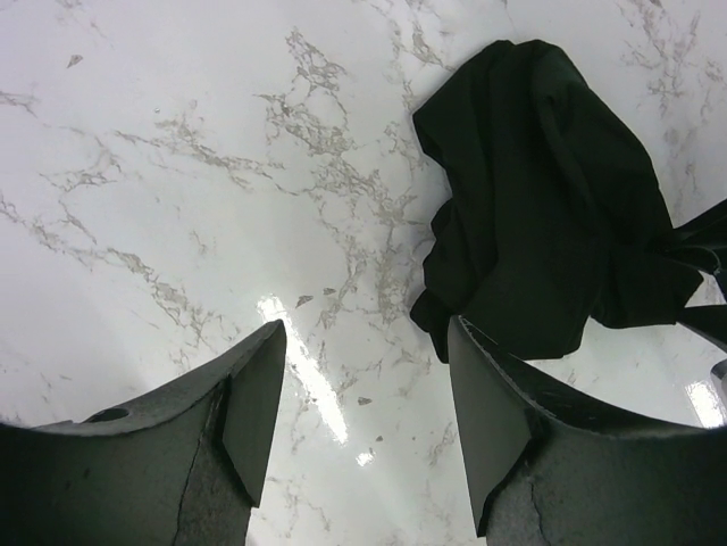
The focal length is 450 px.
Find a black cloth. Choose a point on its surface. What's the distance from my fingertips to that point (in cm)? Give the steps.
Where the fingertips would meet: pixel (365, 330), depth ≈ 14.9 cm
Black cloth: pixel (551, 218), depth ≈ 29.9 cm
Forward = object depth - fingertip depth = 29.9 - 14.9 = 15.0 cm
Right of the fingertips ≈ 12.4 cm
Down from the fingertips ≈ -5.6 cm
Total distance = sqrt(forward^2 + right^2 + down^2) = sqrt(15.0^2 + 12.4^2 + (-5.6)^2) = 20.3 cm
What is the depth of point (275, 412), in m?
0.133
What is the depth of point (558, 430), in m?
0.067
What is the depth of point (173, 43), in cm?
31.0
